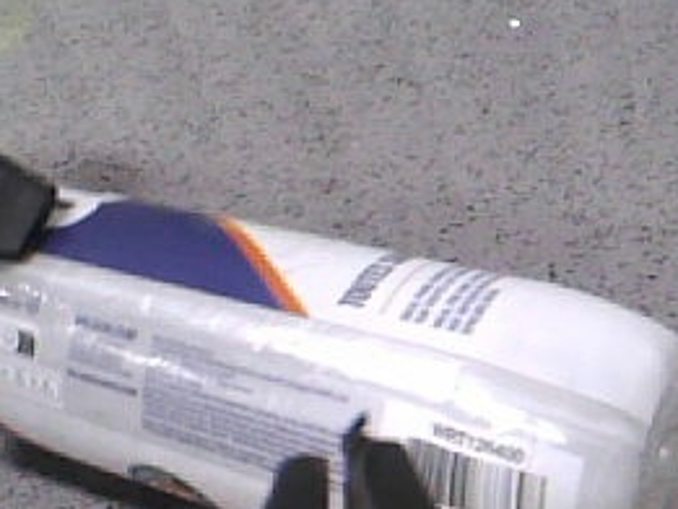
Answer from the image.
<question>camera to the point at column 320, row 6 longer than camera to the point at column 422, row 105?</question>
<answer>Yes.</answer>
<question>camera to the point at column 61, row 144 longer than camera to the point at column 411, row 473?</question>
<answer>Yes.</answer>
<question>camera to the point at column 297, row 48 longer than camera to the point at column 159, row 481?</question>
<answer>Yes.</answer>
<question>Distance between the point at column 61, row 144 and the point at column 411, row 473 please
(Unit: centimeters)</question>
<answer>About 43.1 cm.</answer>
<question>Could you estimate how far the point at column 632, row 481 is from the camera? (Unit: centimeters)</question>
<answer>About 25.2 cm.</answer>
<question>Work out how far the point at column 320, row 6 is from the point at column 297, row 48. (Unit: centimeters)</question>
<answer>About 3.0 cm.</answer>
